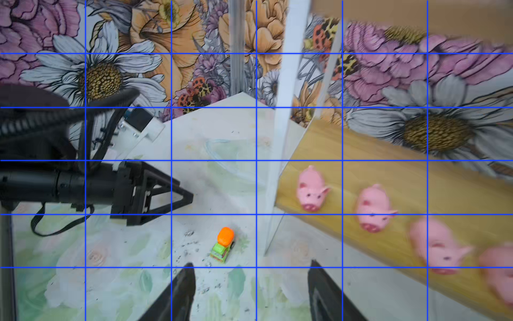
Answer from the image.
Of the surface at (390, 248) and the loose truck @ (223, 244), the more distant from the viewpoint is the loose truck @ (223, 244).
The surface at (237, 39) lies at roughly 64.9 cm from the camera.
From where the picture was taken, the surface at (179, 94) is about 62.7 cm away.
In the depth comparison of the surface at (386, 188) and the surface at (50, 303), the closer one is the surface at (386, 188).
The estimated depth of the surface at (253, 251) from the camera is 33.2 cm.
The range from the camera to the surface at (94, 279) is 29.3 cm.
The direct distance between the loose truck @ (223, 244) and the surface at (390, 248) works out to 23.0 cm.
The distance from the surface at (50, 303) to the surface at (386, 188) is 50.9 cm.
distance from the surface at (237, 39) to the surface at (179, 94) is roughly 28.5 cm
